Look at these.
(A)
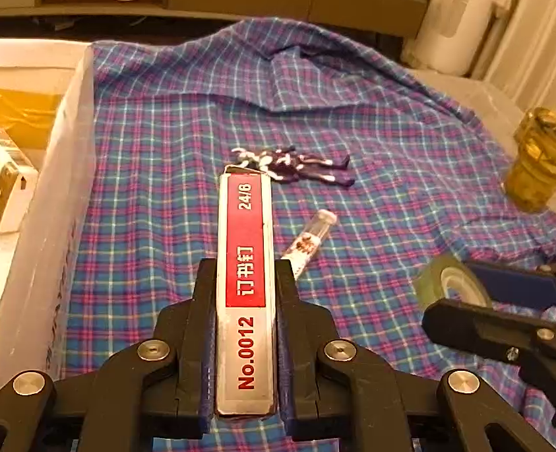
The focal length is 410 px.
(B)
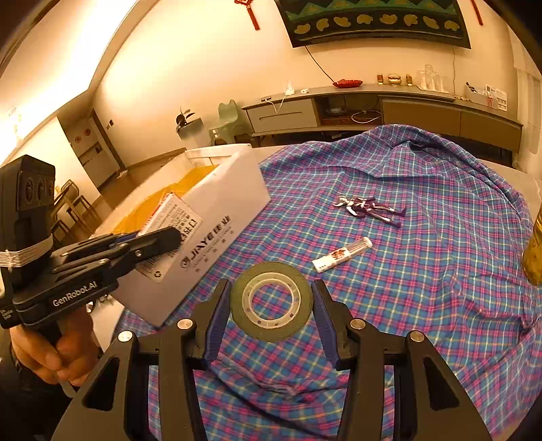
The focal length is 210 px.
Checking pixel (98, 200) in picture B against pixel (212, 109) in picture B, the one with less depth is pixel (212, 109) in picture B.
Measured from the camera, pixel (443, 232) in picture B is 0.23 meters away.
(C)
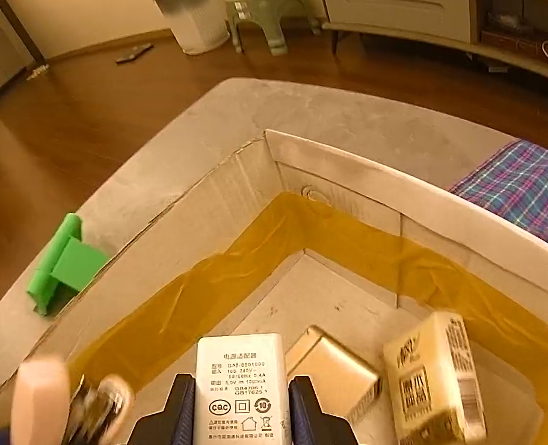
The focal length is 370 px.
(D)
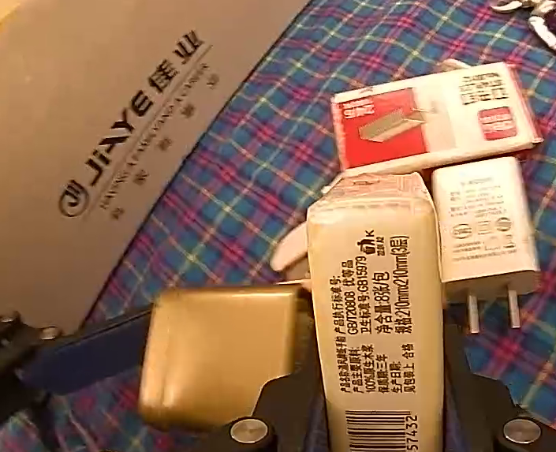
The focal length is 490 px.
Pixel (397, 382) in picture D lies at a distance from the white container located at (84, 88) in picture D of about 0.19 meters.
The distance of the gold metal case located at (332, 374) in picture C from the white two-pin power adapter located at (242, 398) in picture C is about 0.10 meters.
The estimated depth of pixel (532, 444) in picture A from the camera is 0.05 meters.
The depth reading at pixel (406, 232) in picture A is 0.37 meters.
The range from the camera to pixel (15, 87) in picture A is 0.25 meters.
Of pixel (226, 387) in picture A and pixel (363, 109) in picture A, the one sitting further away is pixel (363, 109) in picture A.
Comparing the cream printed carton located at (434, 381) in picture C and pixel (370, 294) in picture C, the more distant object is pixel (370, 294) in picture C.
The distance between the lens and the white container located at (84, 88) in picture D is 0.21 meters.
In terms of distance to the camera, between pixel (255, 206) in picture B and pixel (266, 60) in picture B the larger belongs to pixel (266, 60) in picture B.
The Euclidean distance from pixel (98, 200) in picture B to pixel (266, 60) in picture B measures 3.97 meters.
